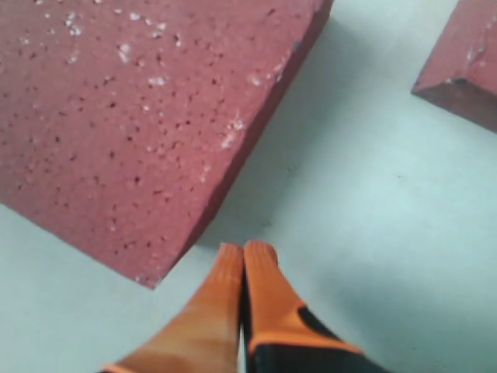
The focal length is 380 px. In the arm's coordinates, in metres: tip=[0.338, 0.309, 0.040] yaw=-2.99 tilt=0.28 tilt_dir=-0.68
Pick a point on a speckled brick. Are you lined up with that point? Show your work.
Speckled brick: at (138, 104)
Where the gripper would land: (265, 225)
Gap right in the image ≈ -0.035 m
Gap up in the image ≈ 0.052 m
Image right, in the arm's axes = (cos(yaw), sin(yaw)) = (cos(-2.99), sin(-2.99)) = (-0.989, -0.151)
Image up, in the arm's axes = (-sin(yaw), cos(yaw)) = (0.151, -0.989)
Move = gap right × image right + gap up × image up = -0.035 × (-0.989, -0.151) + 0.052 × (0.151, -0.989) = (0.042, -0.046) m
Target = tip + move = (0.338, 0.309) + (0.042, -0.046) = (0.380, 0.263) m
Distance to move = √(0.042² + (-0.046)²) = 0.062 m
Lined up (within 0.02 m)? 0.062 ≥ 0.02, so no
